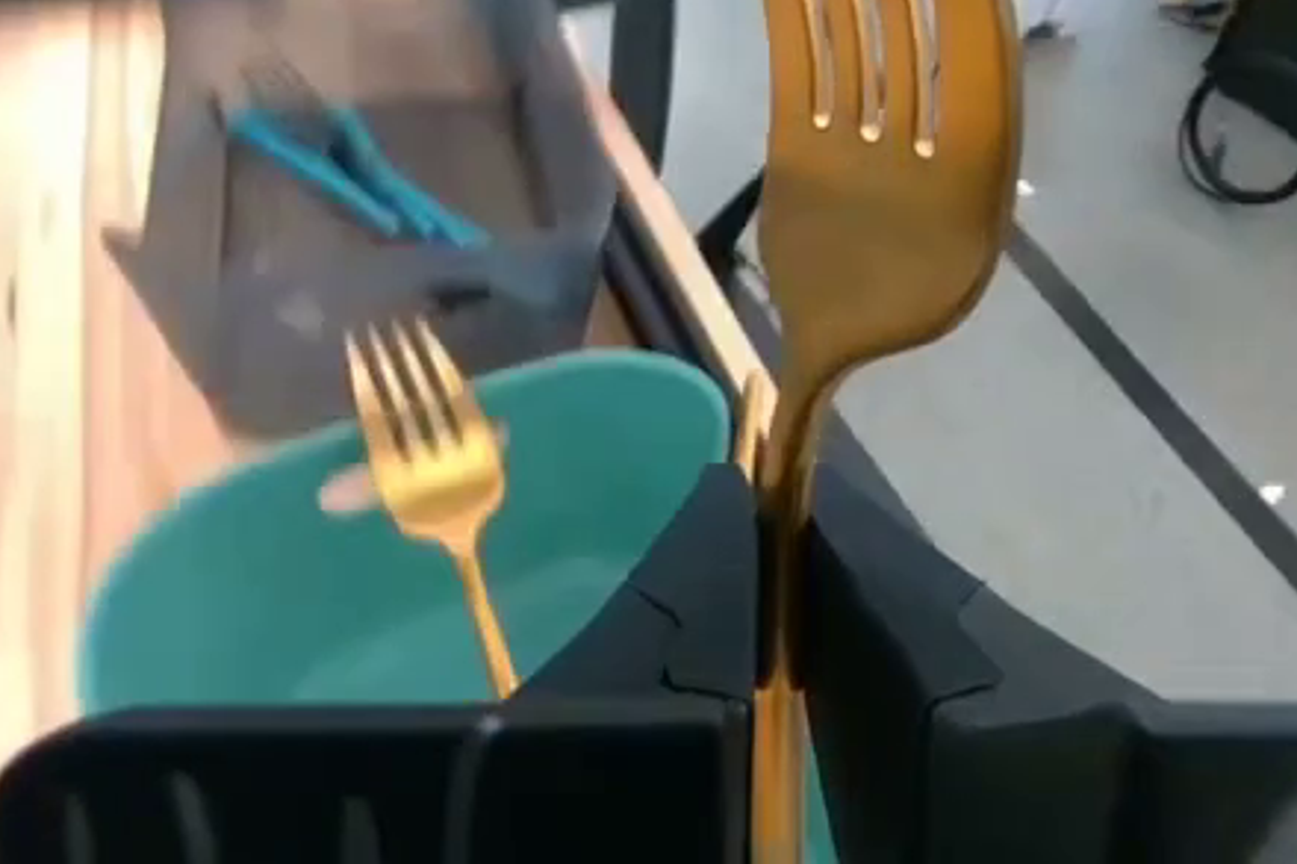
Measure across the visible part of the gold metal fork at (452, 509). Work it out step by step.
Physical size: about 2.3 cm
Endpoints: (396, 522), (499, 499)
Size in the image = sqrt((499 - 396)^2 + (522 - 499)^2) = 106 px
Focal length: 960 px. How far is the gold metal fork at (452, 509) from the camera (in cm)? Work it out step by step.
Depth = focal length * physical size / size in the image = 960 * 2.3 / 106 = 20.8 cm
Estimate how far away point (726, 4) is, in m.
2.14
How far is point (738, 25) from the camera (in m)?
2.08
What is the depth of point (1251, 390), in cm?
149.1
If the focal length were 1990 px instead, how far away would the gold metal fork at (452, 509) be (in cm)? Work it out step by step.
Depth = focal length * physical size / size in the image = 1990 * 2.3 / 106 = 43.2 cm
